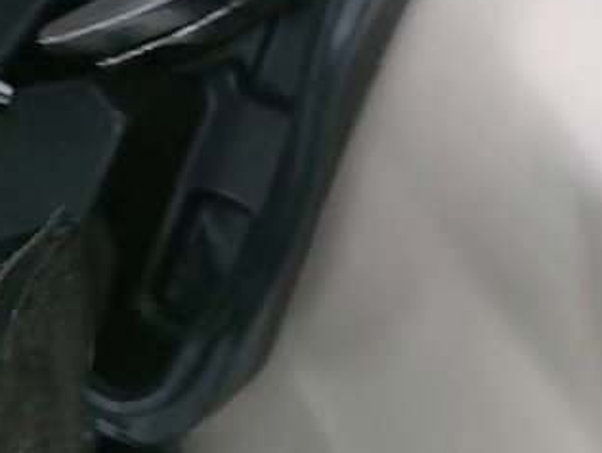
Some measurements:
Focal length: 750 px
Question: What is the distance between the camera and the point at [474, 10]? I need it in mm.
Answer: approximately 116 millimeters

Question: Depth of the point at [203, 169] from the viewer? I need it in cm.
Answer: approximately 12.1 centimeters

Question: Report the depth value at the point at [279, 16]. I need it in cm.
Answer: approximately 11.3 centimeters

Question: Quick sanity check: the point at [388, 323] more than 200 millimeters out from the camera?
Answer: no

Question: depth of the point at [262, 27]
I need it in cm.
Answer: approximately 11.4 centimeters

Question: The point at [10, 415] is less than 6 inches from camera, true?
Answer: yes

